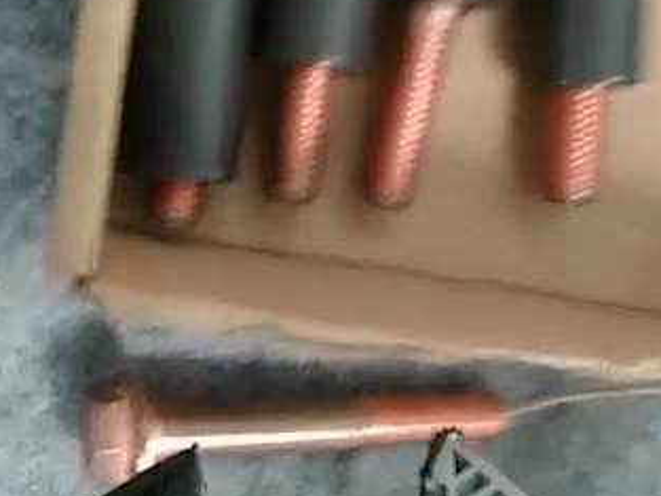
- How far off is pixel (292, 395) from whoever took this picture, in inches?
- The depth is 6.8 in.
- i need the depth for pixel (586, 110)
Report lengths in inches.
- Roughly 6.8 in.
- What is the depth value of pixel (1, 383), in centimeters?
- The depth is 15.6 cm.
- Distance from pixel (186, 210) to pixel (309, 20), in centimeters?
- Somewhere around 3.5 cm.
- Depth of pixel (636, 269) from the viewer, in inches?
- Depth: 7.5 in.
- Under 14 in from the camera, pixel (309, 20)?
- Yes
